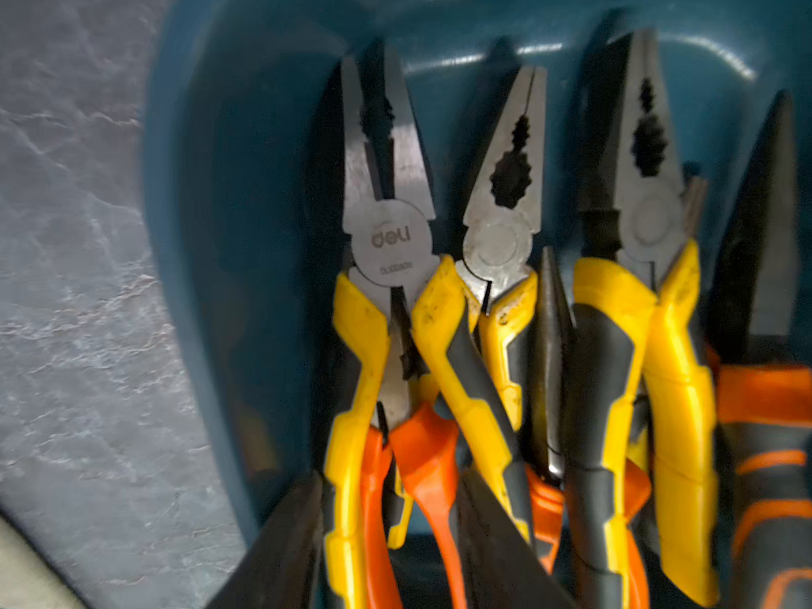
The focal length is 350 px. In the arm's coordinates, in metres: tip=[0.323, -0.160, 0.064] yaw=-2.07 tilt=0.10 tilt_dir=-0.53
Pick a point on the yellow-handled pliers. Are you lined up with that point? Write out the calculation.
Yellow-handled pliers: at (637, 277)
Spot straight below the gripper: (381, 459)
Offset right in the picture ≈ 0.072 m
Offset up in the picture ≈ 0.050 m
Picture right, in the arm's axes = (cos(yaw), sin(yaw)) = (cos(-2.07), sin(-2.07)) = (-0.479, -0.878)
Picture up, in the arm's axes = (-sin(yaw), cos(yaw)) = (0.878, -0.479)
Move = offset right × picture right + offset up × picture up = 0.072 × (-0.479, -0.878) + 0.050 × (0.878, -0.479) = (0.009, -0.087) m
New position = tip + move = (0.323, -0.160) + (0.009, -0.087) = (0.332, -0.247) m
Length of the move = √(0.009² + (-0.087)²) = 0.087 m
Lined up (within 0.02 m)? 0.087 ≥ 0.02, so no
